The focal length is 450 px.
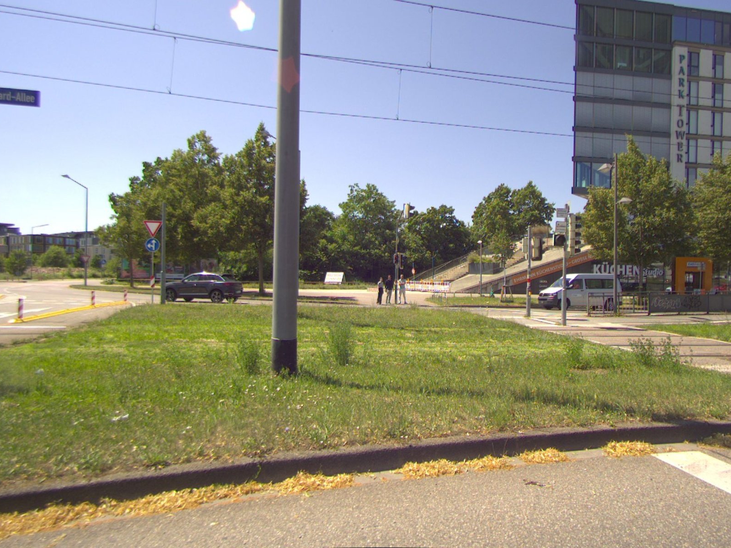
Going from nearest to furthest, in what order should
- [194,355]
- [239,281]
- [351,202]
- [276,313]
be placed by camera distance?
[194,355] < [276,313] < [239,281] < [351,202]

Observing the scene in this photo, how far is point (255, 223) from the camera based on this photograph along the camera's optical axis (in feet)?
111

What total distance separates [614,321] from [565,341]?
7017 mm

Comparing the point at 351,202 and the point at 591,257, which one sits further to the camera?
the point at 351,202

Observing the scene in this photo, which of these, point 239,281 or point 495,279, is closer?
point 239,281

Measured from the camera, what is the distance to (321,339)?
239 inches

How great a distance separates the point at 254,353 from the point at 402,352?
101 inches

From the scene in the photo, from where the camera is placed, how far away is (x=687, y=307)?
737 inches

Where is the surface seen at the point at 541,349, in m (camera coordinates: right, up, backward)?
(3.57, -1.47, -8.97)

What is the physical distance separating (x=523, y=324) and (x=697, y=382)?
8589 millimetres

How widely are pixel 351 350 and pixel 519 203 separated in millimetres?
77227

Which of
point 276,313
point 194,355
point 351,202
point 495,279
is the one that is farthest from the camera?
point 351,202

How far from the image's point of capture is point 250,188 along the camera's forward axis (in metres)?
33.9

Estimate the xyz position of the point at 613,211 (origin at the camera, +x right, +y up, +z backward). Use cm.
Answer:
(1686, 408, -2989)

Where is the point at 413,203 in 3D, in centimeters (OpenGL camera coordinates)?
(269, 376, -2486)

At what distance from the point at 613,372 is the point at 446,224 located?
220 ft

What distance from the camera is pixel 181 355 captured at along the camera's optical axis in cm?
738

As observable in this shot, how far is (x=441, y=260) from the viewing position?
2741 inches

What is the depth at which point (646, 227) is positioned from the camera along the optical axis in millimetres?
31563

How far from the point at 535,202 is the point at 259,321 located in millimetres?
69398

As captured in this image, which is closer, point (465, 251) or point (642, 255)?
point (642, 255)

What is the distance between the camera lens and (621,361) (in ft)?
23.9

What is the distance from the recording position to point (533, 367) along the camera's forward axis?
24.8 ft
